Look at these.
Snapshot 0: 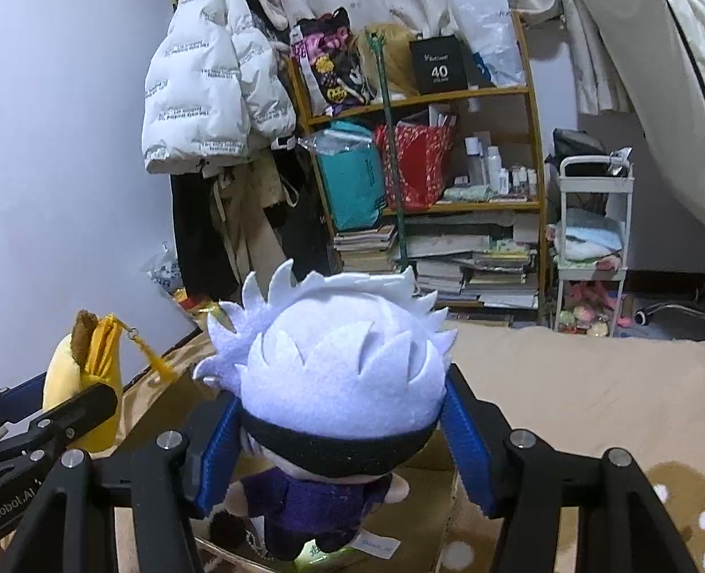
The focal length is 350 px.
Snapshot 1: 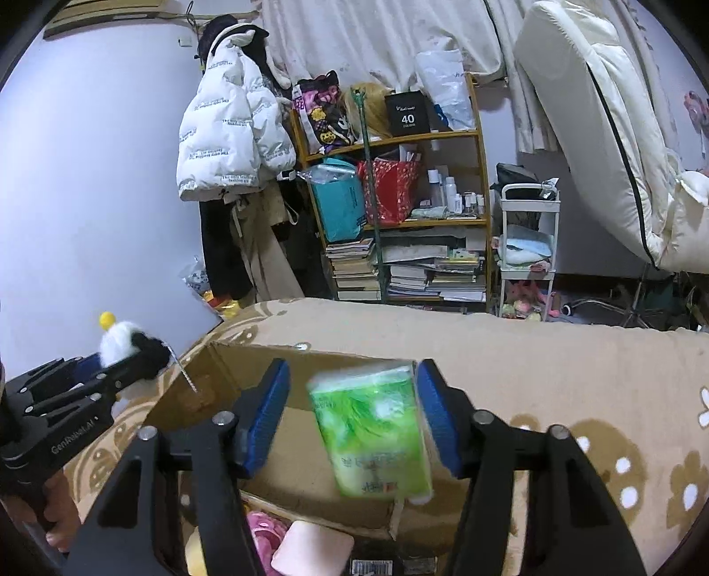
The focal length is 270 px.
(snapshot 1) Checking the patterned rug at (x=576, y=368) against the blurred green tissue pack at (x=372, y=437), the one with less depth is the blurred green tissue pack.
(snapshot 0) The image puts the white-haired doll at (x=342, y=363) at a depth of 0.085 m.
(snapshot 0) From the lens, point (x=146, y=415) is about 0.246 m away.
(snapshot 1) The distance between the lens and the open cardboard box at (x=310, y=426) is 0.301 m.
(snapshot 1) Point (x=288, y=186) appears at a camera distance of 1.166 m.
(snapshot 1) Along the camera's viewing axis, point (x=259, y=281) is 1.200 m out.
